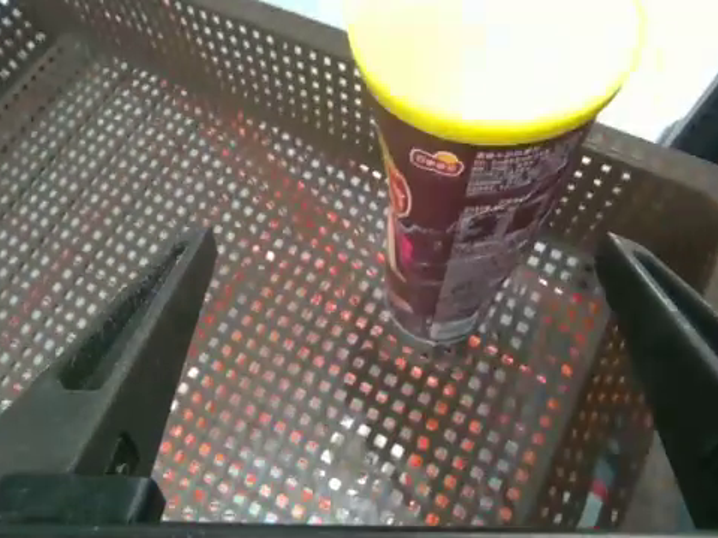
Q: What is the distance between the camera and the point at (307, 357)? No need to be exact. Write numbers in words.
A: Thirty-one centimetres.
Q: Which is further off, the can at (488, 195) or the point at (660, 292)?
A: The can at (488, 195).
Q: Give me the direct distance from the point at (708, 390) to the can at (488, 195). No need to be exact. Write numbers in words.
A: Seven centimetres.
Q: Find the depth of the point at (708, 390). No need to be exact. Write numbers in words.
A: Eight centimetres.
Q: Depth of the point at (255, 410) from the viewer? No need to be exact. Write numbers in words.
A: Thirty centimetres.
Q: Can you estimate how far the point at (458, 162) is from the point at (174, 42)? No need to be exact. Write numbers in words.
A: Thirty-one centimetres.
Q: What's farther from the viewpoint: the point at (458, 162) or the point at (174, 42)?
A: The point at (174, 42).
